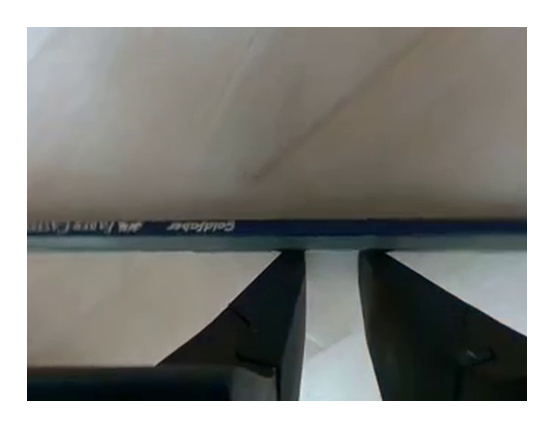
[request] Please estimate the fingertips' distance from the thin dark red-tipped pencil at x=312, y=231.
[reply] From the fingertips, the distance to the thin dark red-tipped pencil at x=312, y=231 comes to 1.4cm.
